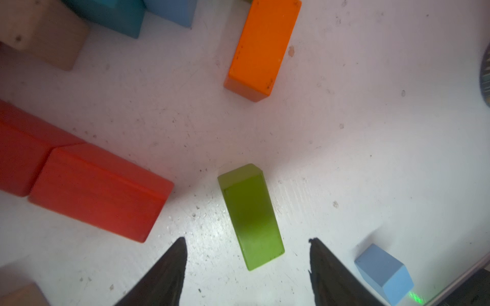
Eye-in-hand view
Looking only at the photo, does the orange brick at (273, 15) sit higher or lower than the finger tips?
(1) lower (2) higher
2
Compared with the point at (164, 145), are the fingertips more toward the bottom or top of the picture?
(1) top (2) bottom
2
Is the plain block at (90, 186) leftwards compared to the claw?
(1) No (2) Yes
2
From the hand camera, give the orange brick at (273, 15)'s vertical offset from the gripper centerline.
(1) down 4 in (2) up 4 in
2
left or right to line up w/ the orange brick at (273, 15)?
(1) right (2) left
1
